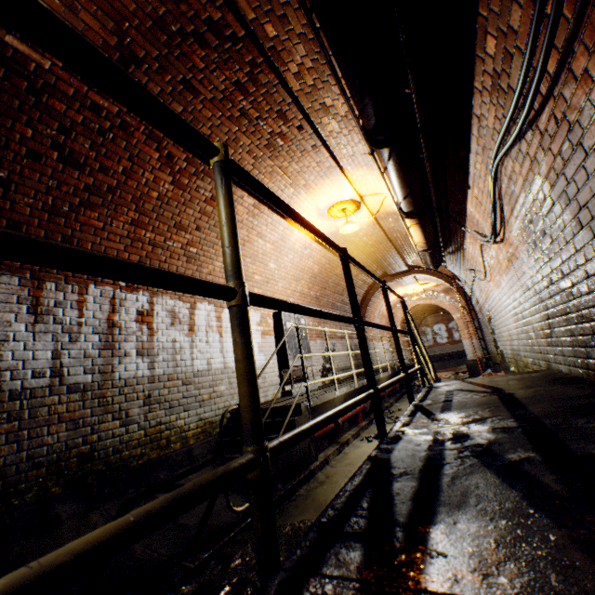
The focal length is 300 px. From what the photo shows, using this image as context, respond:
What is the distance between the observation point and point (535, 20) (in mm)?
1419

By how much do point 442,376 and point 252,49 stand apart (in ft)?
51.5

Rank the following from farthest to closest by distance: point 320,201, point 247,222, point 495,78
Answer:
1. point 320,201
2. point 247,222
3. point 495,78

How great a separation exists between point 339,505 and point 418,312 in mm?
28730

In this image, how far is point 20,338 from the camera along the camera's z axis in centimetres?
292

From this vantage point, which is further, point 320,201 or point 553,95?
point 320,201

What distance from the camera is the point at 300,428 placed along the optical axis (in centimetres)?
102

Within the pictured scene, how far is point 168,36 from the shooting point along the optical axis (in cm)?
286

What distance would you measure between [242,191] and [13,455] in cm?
438

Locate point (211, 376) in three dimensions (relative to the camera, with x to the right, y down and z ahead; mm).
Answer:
(-1439, 1314, 4977)

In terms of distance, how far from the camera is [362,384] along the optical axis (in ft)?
24.1

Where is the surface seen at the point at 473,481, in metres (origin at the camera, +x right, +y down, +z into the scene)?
(0.61, 0.63, 1.03)

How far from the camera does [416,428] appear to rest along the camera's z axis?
6.14 feet

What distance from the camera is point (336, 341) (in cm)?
1036

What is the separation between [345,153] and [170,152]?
8.95ft

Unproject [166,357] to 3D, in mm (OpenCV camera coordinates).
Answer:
(-1893, 869, 4312)

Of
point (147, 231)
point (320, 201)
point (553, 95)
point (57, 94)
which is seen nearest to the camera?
point (553, 95)

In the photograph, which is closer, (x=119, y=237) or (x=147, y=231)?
(x=119, y=237)

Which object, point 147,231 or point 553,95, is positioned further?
point 147,231

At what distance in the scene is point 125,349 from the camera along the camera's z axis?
12.5ft

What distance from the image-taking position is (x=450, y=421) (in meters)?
1.89

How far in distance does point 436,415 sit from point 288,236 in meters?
5.33

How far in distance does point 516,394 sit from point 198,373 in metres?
4.12
